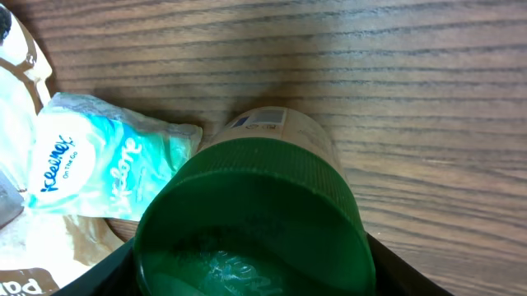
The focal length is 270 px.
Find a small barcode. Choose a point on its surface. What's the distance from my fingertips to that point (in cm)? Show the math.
Where the fingertips would meet: at (260, 244), depth ≈ 9.5 cm
Small barcode: at (268, 116), depth ≈ 11.7 cm
Ahead = object depth - fingertip depth = 11.7 - 9.5 = 2.2 cm
Right of the fingertips ≈ 0.3 cm
Down from the fingertips ≈ -4.8 cm
Total distance = √(ahead² + right² + down²) = √(2.2² + 0.3² + (-4.8)²) = 5.3 cm
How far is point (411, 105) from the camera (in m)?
0.13
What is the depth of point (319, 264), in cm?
6.7
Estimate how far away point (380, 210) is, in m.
0.15
